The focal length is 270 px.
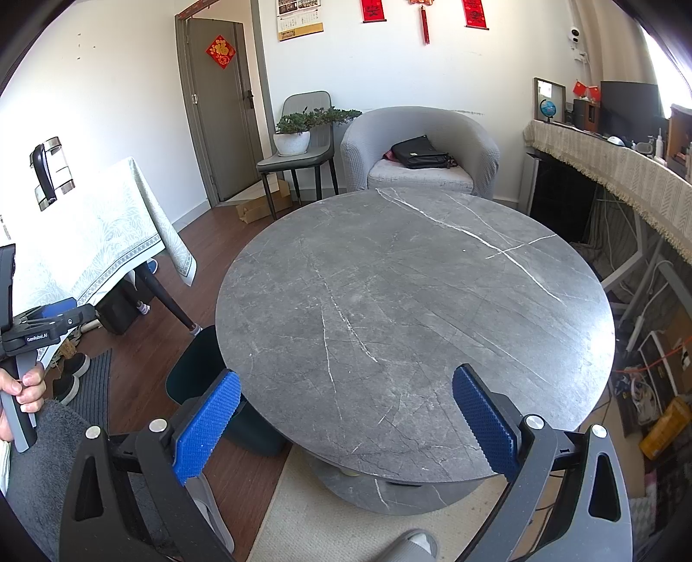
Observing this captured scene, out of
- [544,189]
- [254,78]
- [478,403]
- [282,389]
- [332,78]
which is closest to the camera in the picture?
[478,403]

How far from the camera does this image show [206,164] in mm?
2007

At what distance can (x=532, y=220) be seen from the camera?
0.356m

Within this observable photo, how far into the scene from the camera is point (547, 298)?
21.9 cm

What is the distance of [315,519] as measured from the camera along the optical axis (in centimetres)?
44.7

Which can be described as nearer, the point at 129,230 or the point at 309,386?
the point at 309,386

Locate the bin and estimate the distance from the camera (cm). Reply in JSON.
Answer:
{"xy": [194, 367], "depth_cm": 54.7}

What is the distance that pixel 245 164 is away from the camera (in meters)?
2.449

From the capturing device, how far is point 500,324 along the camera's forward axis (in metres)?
0.205

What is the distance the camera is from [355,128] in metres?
1.093

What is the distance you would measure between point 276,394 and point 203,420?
0.109 meters

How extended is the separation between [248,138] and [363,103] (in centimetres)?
159.8

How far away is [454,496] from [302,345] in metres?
0.453

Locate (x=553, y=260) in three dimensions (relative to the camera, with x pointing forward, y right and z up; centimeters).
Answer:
(26.8, 27.2, 4.1)

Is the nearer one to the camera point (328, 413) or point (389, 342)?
point (328, 413)

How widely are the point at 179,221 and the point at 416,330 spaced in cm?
235.2

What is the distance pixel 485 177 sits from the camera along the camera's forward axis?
3.088 feet

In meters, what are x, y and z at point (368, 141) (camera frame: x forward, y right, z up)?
(1.107, 0.107, 0.706)
